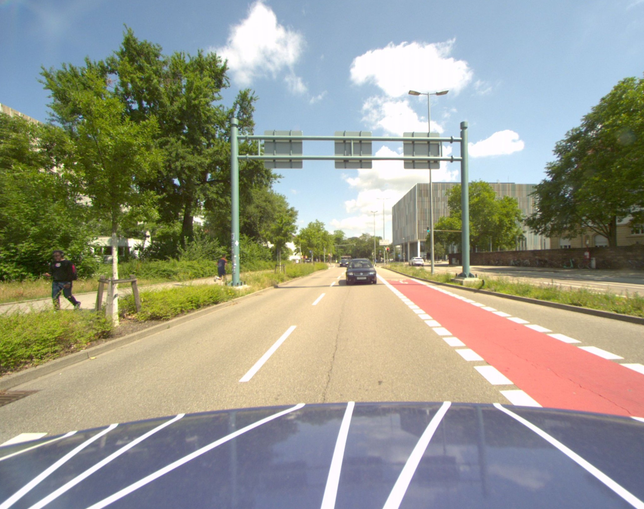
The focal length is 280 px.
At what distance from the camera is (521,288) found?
9587 millimetres

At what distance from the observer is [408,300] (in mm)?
9872

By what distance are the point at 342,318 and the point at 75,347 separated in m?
5.45

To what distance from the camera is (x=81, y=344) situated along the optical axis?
549 cm

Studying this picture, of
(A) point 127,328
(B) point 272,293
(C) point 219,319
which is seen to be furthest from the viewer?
(B) point 272,293

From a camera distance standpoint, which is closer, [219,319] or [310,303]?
[219,319]

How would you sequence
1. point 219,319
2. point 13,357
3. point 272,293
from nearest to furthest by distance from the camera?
1. point 13,357
2. point 219,319
3. point 272,293

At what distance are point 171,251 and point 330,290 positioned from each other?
605 inches

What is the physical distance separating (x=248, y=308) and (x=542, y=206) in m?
30.0

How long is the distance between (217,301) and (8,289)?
8.12 meters

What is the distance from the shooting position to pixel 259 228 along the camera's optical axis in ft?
119

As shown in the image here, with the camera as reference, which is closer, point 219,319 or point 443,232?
point 219,319

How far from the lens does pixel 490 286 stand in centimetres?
1067

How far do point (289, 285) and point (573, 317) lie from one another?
1472 cm

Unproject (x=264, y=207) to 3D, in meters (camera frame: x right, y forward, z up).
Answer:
(-7.00, 36.57, 5.78)

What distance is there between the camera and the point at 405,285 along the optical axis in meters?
15.1

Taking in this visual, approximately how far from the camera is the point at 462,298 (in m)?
9.86

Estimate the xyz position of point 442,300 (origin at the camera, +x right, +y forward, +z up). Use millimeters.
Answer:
(4376, 9857, -1657)

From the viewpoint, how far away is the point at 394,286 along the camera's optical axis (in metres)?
15.0

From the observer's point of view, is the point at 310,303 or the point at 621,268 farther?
the point at 621,268

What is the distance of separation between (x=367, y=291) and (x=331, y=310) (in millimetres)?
4546

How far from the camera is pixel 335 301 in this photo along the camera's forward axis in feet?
35.0

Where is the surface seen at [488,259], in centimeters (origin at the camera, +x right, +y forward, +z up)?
(2765, 4428, -84)
